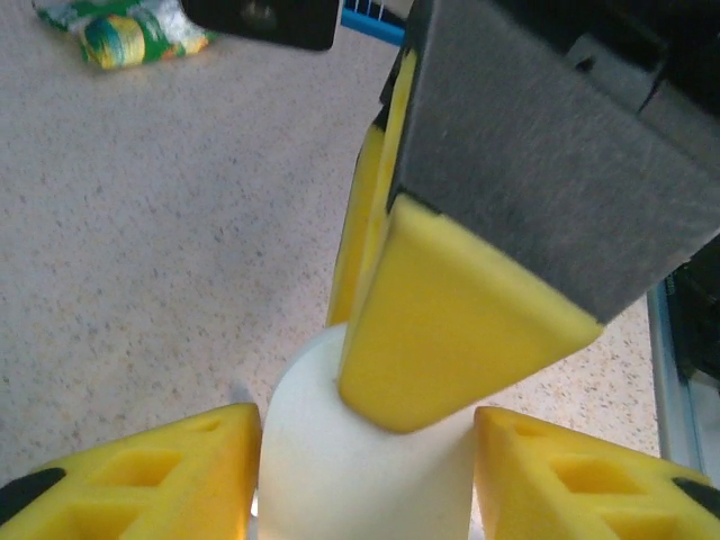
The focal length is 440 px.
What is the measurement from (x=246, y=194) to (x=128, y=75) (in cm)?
19.3

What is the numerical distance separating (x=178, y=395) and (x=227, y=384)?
2.6cm

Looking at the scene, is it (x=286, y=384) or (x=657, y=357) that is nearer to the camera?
(x=286, y=384)

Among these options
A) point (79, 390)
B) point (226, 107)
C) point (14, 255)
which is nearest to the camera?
point (79, 390)

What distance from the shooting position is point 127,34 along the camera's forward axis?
1.335 ft

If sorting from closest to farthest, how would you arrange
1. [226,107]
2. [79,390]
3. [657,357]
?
[79,390] < [657,357] < [226,107]

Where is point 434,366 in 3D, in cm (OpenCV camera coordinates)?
(1.2, 1.5, 6.9)

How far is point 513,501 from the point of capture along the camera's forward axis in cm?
6.7

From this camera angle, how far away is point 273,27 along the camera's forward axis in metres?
0.116

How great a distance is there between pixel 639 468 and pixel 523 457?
16mm

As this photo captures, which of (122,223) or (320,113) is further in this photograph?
(320,113)

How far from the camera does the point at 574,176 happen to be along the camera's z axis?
56 mm

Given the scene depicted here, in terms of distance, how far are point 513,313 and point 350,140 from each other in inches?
14.82

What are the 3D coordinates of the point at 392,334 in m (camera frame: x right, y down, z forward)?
(0.005, 0.010, 0.067)

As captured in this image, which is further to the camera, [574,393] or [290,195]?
[290,195]

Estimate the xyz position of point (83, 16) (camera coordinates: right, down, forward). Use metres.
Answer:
(-0.264, -0.242, 0.414)

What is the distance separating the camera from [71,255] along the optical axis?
279mm

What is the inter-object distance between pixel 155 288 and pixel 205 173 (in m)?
0.114

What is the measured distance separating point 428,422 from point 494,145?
48 mm

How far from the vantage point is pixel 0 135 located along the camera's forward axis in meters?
0.333

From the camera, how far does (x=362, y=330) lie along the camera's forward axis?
6.9 cm

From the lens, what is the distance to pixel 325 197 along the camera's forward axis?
1.172 ft

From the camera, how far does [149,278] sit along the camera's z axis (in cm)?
27.9
